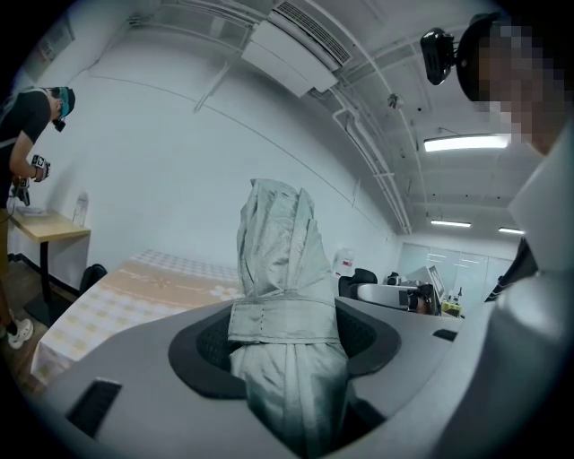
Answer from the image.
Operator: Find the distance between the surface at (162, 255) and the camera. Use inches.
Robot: 30 in
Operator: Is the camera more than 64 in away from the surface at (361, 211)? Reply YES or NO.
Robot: YES
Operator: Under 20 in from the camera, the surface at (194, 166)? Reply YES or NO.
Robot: NO
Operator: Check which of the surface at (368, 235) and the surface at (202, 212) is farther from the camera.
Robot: The surface at (368, 235)
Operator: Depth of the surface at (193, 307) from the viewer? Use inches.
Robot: 17 in
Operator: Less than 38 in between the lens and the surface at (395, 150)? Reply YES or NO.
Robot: NO
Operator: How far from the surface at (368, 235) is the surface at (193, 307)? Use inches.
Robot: 114 in
